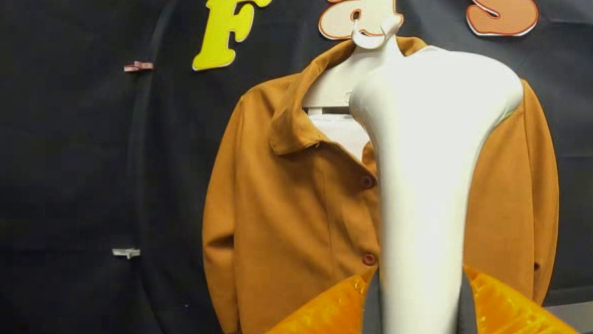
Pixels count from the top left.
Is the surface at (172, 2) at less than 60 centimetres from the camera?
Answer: Nope
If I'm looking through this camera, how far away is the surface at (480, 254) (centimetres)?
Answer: Approximately 28.2 centimetres
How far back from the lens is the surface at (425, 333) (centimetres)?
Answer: Approximately 9.9 centimetres
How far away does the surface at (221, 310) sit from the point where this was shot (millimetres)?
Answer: Approximately 424 millimetres
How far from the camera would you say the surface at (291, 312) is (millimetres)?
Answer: Approximately 377 millimetres
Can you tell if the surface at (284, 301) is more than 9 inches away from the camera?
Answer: Yep
